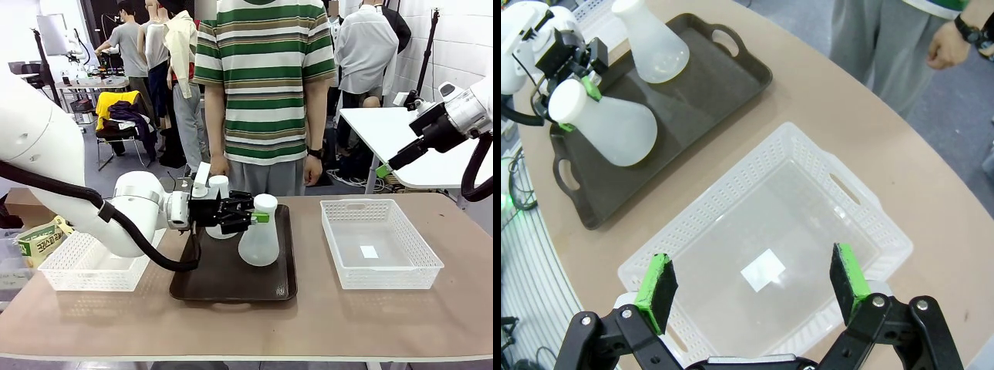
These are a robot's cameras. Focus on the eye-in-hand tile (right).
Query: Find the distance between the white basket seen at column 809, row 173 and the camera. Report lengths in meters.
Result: About 0.38 m
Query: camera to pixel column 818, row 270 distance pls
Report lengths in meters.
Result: About 0.35 m
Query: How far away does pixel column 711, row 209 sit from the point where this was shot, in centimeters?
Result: About 36 cm
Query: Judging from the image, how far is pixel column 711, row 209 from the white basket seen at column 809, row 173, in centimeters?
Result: About 14 cm
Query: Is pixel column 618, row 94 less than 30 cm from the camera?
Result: No
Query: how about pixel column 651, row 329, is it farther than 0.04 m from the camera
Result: Yes
